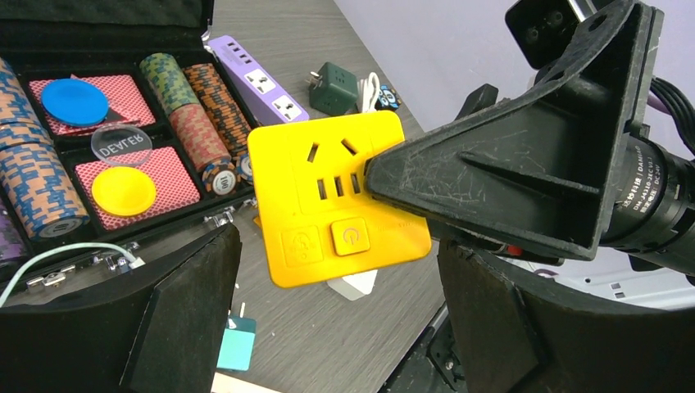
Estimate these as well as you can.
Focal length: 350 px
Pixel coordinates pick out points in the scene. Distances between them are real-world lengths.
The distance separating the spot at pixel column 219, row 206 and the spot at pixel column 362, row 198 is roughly 264 millimetres.
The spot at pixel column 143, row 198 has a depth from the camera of 323 millimetres.
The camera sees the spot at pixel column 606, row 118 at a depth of 127 millimetres.
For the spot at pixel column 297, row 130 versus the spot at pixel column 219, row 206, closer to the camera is the spot at pixel column 297, row 130.
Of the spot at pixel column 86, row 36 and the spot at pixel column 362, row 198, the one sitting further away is the spot at pixel column 86, row 36.
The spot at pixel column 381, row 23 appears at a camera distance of 765 millimetres.
